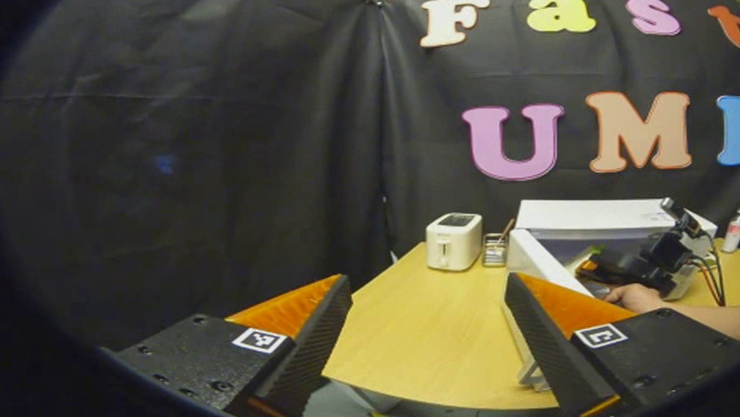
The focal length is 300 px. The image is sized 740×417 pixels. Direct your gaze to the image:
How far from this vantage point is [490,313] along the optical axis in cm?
58.5

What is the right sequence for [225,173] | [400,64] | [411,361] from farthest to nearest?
1. [400,64]
2. [225,173]
3. [411,361]

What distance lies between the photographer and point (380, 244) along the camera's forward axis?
3.595ft

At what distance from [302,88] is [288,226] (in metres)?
0.440

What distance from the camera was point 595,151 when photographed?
0.669 meters

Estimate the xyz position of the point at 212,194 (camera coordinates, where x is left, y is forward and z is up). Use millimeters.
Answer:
(378, 634, 23)

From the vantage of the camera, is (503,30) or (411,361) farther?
(503,30)

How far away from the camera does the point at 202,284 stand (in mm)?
625

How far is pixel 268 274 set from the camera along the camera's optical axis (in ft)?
2.528

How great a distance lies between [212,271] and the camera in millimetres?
644

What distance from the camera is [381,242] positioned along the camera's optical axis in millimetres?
1099

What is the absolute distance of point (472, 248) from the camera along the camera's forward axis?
2.545 ft

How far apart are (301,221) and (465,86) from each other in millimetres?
687

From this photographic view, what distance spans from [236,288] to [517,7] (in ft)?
4.131

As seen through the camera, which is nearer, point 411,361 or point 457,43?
point 411,361

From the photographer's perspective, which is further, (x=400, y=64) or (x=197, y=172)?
(x=400, y=64)

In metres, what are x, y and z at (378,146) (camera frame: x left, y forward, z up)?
(-0.026, 1.019, 0.246)

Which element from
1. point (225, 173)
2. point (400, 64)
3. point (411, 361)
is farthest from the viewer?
point (400, 64)

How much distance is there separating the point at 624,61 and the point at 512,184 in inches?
23.65

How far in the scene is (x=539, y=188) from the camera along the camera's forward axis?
30.99 inches

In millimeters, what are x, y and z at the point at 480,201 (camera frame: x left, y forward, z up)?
(-353, 895, 21)

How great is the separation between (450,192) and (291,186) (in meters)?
0.502

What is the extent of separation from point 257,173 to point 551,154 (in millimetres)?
833
